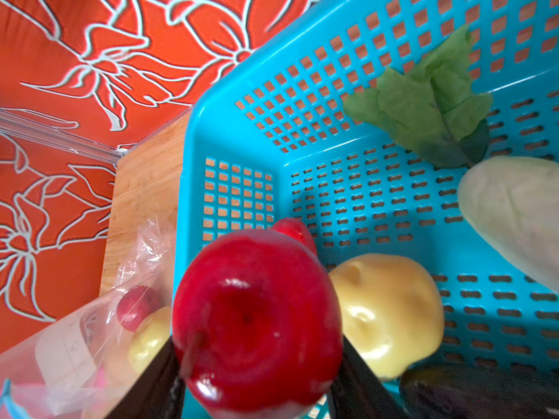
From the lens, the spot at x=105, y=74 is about 37.0 centimetres away.
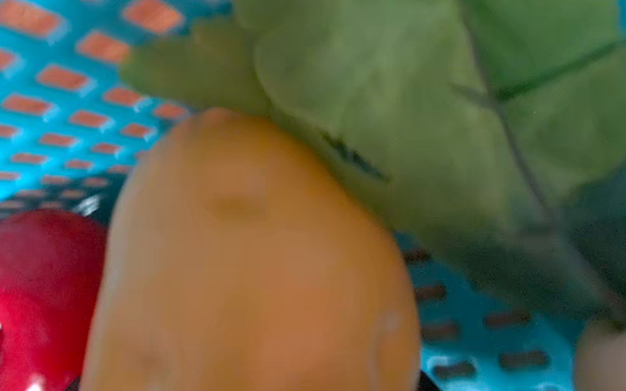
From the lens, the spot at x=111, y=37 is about 6.9 centimetres away.
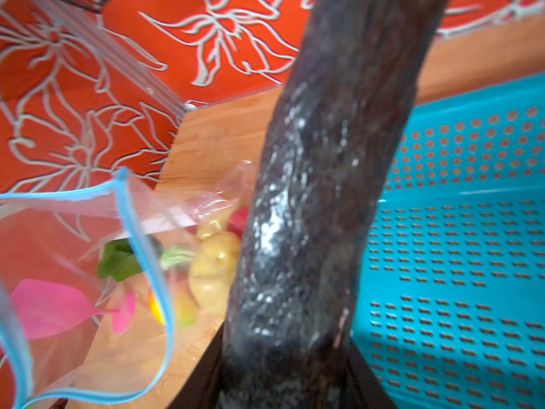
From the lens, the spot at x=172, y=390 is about 36.6 centimetres away.
